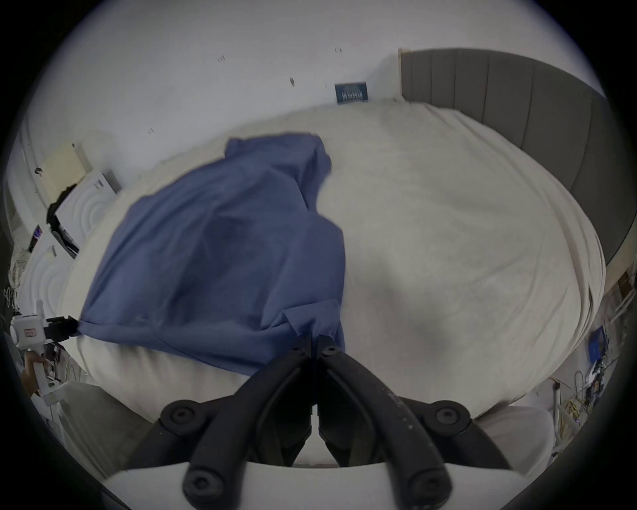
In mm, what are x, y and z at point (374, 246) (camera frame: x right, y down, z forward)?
(53, -8, 177)

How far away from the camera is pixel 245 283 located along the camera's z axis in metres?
0.175

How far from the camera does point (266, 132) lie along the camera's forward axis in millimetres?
506

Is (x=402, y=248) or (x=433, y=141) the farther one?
(x=433, y=141)

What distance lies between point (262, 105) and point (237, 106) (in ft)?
0.483

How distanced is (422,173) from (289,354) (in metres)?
0.281

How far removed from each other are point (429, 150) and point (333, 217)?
0.808ft

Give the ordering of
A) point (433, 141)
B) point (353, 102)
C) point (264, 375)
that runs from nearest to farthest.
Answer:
point (264, 375), point (433, 141), point (353, 102)

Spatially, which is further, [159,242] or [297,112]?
[297,112]

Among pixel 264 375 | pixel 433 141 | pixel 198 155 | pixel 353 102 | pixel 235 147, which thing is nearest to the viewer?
pixel 264 375

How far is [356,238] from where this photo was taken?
0.187 metres

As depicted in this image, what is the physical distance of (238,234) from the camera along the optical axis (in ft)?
0.704

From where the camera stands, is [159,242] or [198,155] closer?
[159,242]

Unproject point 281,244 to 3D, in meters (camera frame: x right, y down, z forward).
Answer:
(-0.039, -0.012, 0.192)

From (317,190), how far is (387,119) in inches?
15.08

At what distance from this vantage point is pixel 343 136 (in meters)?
0.352

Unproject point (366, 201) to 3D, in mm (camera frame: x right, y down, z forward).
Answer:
(58, -65, 216)

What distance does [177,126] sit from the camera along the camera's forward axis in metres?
0.773

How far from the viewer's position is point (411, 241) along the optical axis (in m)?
0.172

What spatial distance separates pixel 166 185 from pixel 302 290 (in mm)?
581

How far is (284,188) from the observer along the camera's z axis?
9.64 inches

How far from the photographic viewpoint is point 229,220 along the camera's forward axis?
231mm

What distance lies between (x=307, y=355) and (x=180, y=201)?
0.381 metres
